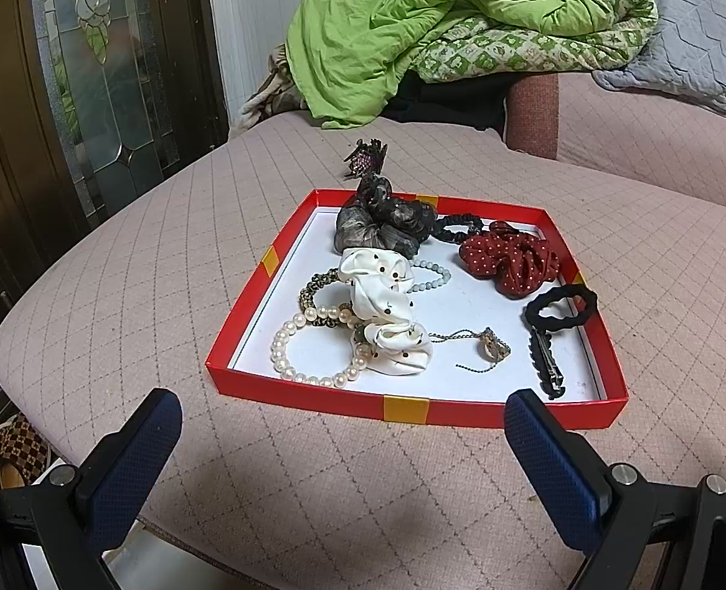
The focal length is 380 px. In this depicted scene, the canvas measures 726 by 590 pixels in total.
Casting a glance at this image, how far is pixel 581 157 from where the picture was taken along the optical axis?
2.078 ft

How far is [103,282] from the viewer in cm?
35.1

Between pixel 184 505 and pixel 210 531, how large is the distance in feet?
0.080

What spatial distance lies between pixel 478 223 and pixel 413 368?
0.716 ft

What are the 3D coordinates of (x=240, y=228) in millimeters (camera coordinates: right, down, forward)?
(-142, -77, 423)

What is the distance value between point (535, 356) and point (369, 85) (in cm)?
62.6

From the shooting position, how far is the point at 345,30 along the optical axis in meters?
0.653

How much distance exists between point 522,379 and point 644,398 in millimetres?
106

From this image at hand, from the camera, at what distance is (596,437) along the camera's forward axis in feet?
0.674

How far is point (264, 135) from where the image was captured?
69.1 centimetres

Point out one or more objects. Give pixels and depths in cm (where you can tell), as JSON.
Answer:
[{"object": "white dotted scrunchie", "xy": [381, 295], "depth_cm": 22.0}, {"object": "red dotted scrunchie", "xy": [512, 261], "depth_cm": 29.5}, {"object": "black clip", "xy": [546, 363], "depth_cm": 24.4}, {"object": "pendant chain", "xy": [490, 348]}, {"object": "grey quilted pillow", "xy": [721, 46]}, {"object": "grey scrunchie", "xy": [385, 226], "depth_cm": 33.6}]

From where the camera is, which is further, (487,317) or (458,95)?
(458,95)

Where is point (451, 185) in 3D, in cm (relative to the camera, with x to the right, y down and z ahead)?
(12.5, -15.1, 51.0)

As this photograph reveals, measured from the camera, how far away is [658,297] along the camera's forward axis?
316 millimetres

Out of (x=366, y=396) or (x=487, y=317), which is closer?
(x=366, y=396)

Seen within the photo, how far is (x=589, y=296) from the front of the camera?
258 mm

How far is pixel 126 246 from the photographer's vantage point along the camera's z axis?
41.2 centimetres

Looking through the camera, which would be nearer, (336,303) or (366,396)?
(366,396)
